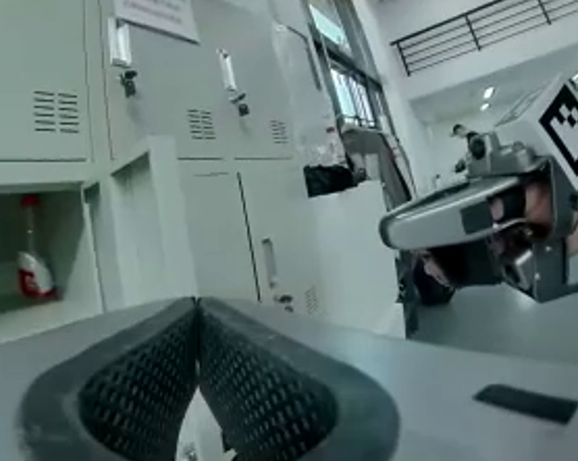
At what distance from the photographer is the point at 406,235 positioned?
24.4 cm

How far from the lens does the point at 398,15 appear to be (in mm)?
5424

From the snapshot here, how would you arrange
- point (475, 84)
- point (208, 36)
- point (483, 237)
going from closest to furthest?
point (483, 237) → point (208, 36) → point (475, 84)

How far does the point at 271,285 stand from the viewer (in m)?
0.740

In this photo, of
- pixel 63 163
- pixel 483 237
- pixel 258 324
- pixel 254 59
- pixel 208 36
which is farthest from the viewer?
pixel 254 59

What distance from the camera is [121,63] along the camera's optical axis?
1.409 ft

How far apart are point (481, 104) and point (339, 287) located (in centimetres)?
641.9

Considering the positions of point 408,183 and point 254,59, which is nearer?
point 254,59

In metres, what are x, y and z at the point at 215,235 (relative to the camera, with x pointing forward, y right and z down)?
(0.604, -0.140, 0.013)

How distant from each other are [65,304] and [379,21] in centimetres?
706.4

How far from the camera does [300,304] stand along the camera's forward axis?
33.22 inches

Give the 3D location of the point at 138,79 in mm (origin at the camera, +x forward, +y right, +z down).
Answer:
(462, -259, -262)

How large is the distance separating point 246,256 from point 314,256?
30.2 cm

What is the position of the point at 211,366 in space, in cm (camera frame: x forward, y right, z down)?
(10.8, -2.5, 4.8)

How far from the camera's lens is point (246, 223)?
0.688 m

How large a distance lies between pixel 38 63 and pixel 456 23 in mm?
6810

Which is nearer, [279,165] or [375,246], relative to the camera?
[279,165]

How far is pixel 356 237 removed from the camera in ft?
3.418

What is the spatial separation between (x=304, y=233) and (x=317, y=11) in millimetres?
3746

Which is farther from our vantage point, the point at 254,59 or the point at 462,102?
the point at 462,102

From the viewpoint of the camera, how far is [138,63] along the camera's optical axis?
46.3cm

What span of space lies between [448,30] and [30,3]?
22.323ft

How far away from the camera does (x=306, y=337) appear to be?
0.091 metres
